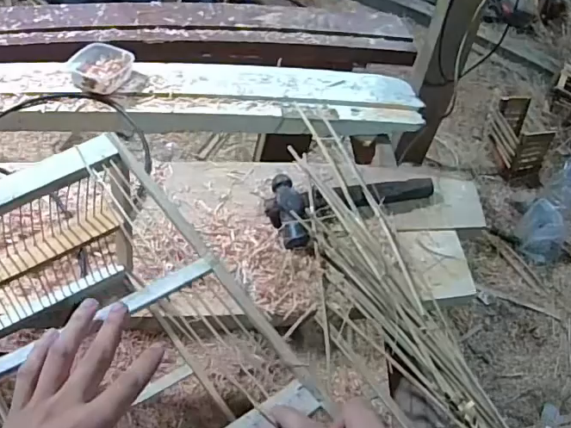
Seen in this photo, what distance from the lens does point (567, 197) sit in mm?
1570

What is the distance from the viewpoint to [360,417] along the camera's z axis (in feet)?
1.028

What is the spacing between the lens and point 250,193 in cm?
74.6

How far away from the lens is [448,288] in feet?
2.426

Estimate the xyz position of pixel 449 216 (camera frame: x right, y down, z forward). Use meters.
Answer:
(0.267, 0.007, 0.822)

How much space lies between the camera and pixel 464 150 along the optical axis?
72.21 inches

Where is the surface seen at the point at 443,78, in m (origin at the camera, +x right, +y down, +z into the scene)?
(0.412, -0.321, 1.262)

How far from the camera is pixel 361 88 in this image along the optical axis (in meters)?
0.945

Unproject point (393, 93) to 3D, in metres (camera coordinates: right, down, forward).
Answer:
(0.208, -0.213, 0.950)

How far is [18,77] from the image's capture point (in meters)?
0.789

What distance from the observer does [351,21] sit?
1053 millimetres

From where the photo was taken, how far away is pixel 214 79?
88.6 cm
